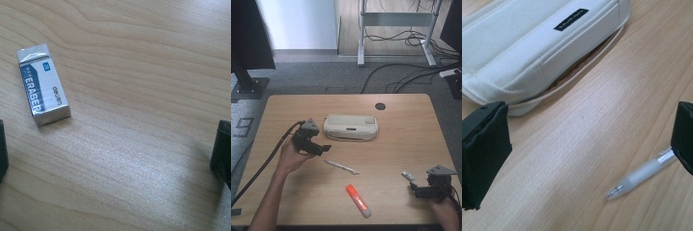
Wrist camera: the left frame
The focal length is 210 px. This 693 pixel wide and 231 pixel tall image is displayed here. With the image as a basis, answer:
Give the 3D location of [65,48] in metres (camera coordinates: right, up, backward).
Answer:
(-0.031, 0.041, -0.126)

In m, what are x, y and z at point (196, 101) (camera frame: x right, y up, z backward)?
(0.043, 0.008, -0.118)

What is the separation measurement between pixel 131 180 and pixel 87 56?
0.075m

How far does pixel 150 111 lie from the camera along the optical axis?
0.369 feet

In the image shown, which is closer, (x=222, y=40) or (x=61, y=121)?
(x=61, y=121)

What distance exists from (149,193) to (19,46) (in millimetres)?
111

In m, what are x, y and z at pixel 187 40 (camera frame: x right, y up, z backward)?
(0.045, 0.047, -0.138)

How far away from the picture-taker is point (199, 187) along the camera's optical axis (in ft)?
0.323

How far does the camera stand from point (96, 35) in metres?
0.134

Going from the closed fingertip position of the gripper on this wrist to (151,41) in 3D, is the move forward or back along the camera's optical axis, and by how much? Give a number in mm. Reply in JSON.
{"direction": "forward", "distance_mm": 22}

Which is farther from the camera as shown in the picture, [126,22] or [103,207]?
[126,22]

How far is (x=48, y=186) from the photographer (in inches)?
3.54

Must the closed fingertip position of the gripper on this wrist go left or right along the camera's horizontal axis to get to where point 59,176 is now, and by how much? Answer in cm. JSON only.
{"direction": "left", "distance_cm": 2.1}

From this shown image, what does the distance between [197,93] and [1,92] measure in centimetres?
10.8

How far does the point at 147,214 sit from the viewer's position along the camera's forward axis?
0.297 feet

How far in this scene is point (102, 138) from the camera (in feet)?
0.338

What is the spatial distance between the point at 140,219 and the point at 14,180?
0.187ft

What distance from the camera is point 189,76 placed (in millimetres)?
125

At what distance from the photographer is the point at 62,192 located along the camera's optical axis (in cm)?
9.0

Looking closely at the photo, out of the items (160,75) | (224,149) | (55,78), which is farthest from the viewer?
(160,75)

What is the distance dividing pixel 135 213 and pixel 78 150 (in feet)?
0.121

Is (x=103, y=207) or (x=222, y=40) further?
(x=222, y=40)

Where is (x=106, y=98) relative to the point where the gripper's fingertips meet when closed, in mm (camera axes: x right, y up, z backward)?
(0, 15, -1)

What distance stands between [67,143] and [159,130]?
0.046m

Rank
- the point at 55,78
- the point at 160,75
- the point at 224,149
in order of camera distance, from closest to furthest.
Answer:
the point at 224,149 → the point at 55,78 → the point at 160,75

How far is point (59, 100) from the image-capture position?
0.097m

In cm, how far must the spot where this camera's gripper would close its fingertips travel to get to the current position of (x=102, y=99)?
1.5
